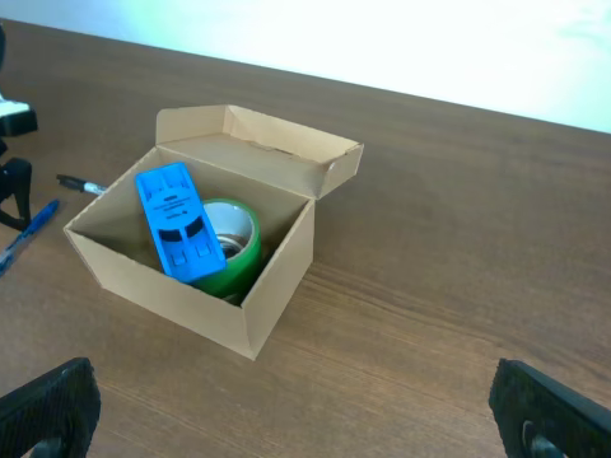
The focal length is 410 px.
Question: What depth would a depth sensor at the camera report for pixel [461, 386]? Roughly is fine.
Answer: ~38cm

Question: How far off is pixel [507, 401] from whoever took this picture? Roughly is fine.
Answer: ~9cm

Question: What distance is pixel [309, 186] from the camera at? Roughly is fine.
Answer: ~43cm

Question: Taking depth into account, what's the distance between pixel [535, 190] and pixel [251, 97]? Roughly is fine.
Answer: ~46cm

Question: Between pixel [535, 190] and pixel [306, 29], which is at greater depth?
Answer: pixel [306, 29]

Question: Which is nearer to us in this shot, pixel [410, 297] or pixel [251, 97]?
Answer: pixel [410, 297]

